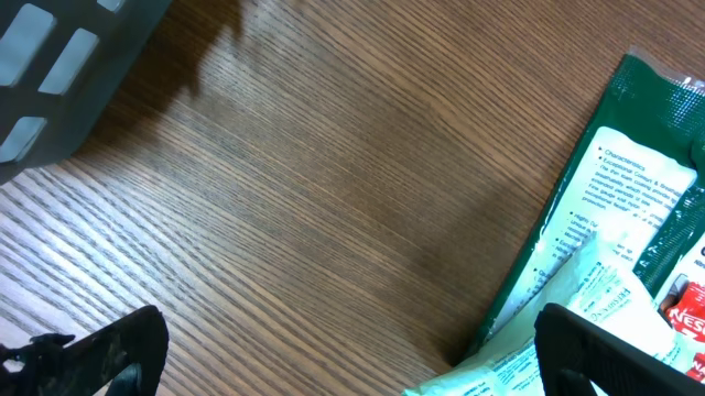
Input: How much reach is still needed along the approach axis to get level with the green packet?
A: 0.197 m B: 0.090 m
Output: B
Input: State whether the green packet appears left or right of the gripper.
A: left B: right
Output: B
